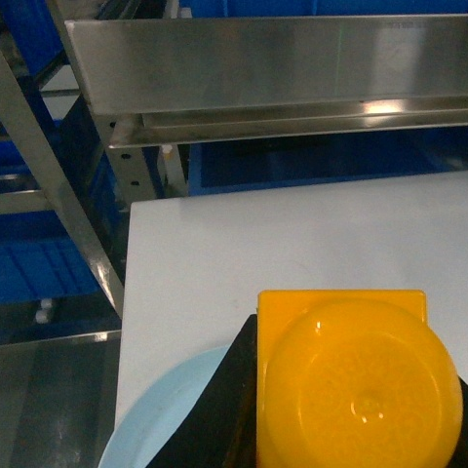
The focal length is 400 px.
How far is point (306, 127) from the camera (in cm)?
36.2
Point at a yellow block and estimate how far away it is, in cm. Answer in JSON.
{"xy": [352, 375], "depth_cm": 6.3}
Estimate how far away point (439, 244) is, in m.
0.390
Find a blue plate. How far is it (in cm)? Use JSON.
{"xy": [155, 430], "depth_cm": 27.0}
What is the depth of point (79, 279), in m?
0.839
